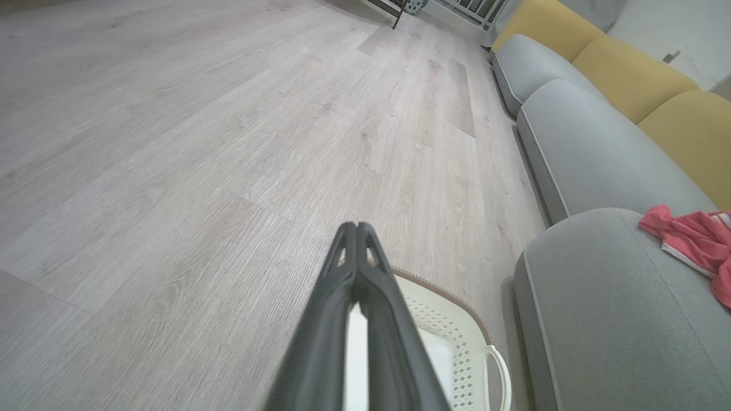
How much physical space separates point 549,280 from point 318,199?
556 mm

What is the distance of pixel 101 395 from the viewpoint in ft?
1.122

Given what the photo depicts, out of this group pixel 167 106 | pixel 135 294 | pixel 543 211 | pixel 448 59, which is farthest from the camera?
pixel 448 59

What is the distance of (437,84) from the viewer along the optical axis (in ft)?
5.458

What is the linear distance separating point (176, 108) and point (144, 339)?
22.78 inches

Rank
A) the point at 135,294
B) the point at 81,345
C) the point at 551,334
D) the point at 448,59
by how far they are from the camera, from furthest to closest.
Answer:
the point at 448,59
the point at 551,334
the point at 135,294
the point at 81,345

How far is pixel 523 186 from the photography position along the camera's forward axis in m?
1.224

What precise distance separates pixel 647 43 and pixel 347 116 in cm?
275.1

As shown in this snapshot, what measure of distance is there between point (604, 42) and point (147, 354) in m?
3.199

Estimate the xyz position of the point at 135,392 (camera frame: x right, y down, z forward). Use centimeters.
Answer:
(-30.8, 26.8, 35.8)

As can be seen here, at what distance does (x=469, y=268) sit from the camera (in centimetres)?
76.1

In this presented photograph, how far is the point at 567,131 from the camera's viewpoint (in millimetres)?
1171

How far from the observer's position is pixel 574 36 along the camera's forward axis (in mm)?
2316

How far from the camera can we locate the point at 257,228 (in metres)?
0.592

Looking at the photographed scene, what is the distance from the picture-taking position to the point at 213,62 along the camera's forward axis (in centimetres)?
92.6

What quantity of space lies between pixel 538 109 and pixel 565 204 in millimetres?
713

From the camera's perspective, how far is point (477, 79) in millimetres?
2110

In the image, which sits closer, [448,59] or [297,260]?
[297,260]

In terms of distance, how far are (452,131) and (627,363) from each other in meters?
1.070

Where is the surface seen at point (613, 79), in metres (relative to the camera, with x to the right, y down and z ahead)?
(1.727, -0.799, 1.845)

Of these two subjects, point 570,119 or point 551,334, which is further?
point 570,119

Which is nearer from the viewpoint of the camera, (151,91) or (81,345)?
(81,345)

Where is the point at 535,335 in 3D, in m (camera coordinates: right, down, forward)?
(0.359, 0.293, 0.566)
